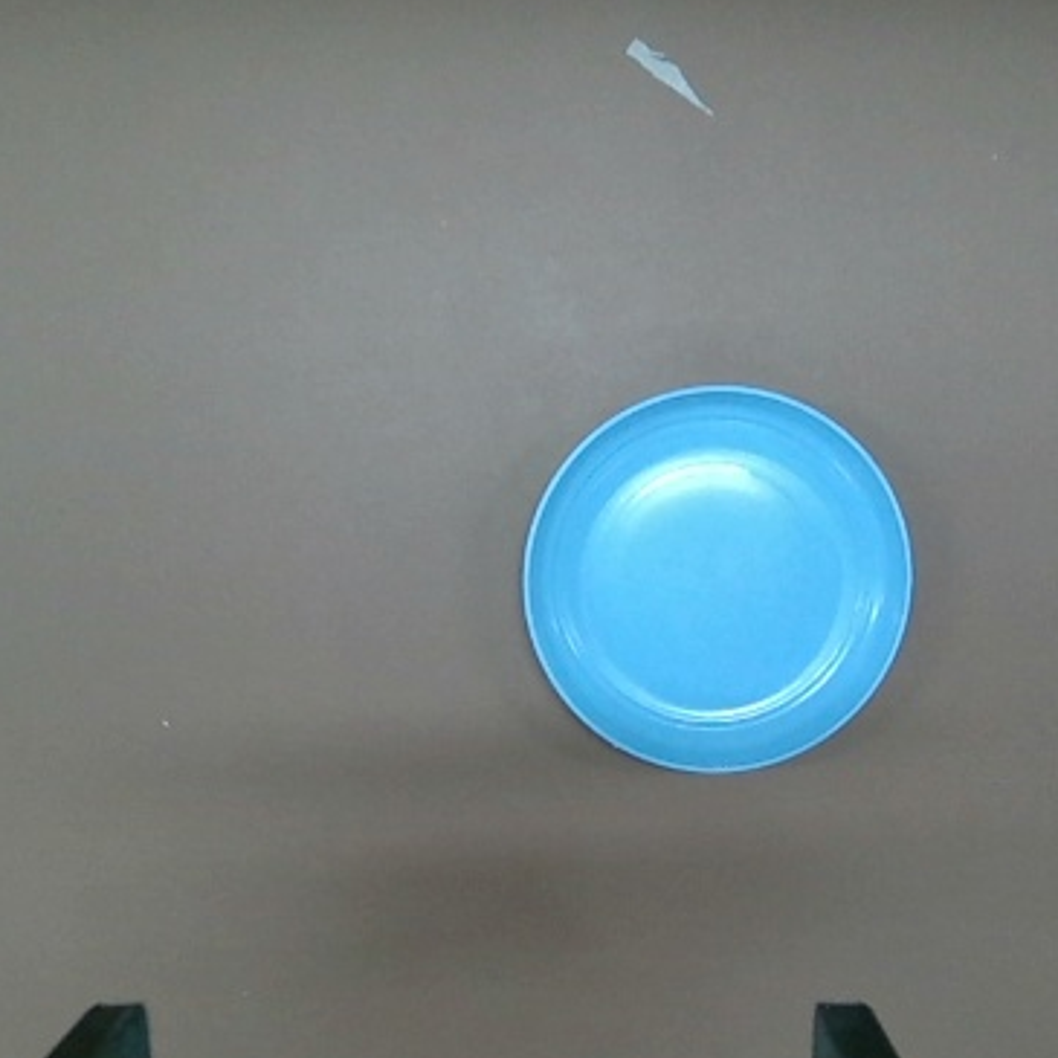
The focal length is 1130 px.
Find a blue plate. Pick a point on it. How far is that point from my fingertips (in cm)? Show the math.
Where the fingertips would meet: pixel (486, 1028), depth ≈ 16.4 cm
Blue plate: pixel (717, 578), depth ≈ 58.6 cm
Ahead = object depth − fingertip depth = 58.6 − 16.4 = 42.2 cm
Right of the fingertips ≈ 9.4 cm
Down from the fingertips ≈ -7.6 cm
Total distance = √(ahead² + right² + down²) = √(42.2² + 9.4² + (-7.6)²) = 43.9 cm
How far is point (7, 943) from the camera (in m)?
0.616
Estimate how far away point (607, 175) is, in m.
0.573
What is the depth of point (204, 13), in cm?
56.5
